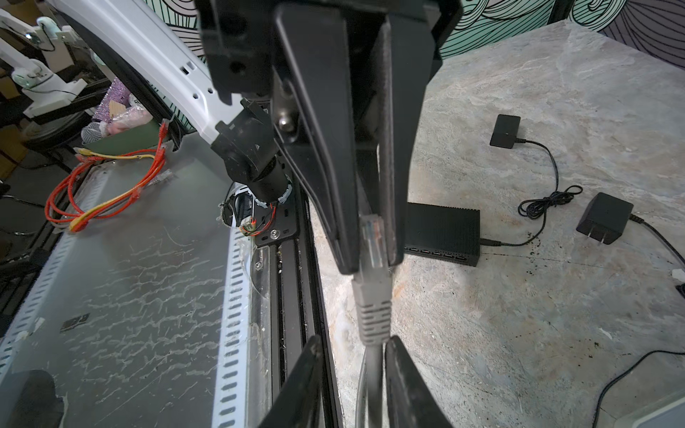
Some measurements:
> Suppose a check flags an error unless the plug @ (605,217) sits left of the gripper from the camera's view. Would the check pass?
no
> Would lifting the plug straight up in the picture leave it on the left side of the image?
no
